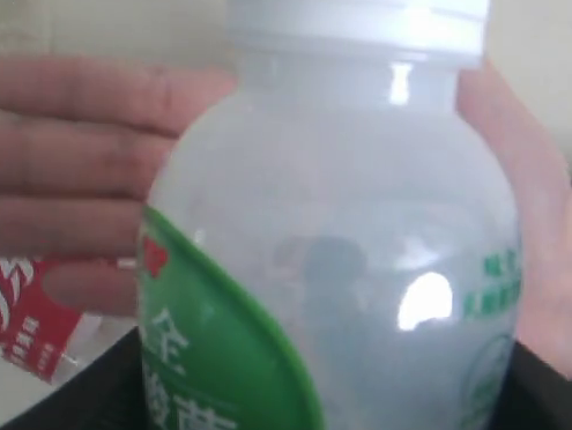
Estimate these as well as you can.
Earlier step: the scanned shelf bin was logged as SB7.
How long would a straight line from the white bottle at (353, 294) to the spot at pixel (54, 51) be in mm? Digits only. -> 208
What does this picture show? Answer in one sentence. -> It shows a close-up of a white-capped bottle with green markings in front of a person's hand, with a red-labelled item at the lower left.
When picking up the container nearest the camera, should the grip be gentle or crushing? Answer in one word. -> Gentle
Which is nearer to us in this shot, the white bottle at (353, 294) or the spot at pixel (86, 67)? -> white bottle at (353, 294)
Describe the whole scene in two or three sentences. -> A whitish bottle with a white cap and a green label area fills the middle of the view, very close to the camera. Behind it is an open human hand, and at the lower left there is an item with a red label and white lettering. The background is a plain pale surface, and the image is somewhat blurry.
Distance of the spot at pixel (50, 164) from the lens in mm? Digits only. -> 133
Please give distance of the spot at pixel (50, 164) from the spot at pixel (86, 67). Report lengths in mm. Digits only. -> 24
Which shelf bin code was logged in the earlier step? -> Shelf bin SB7
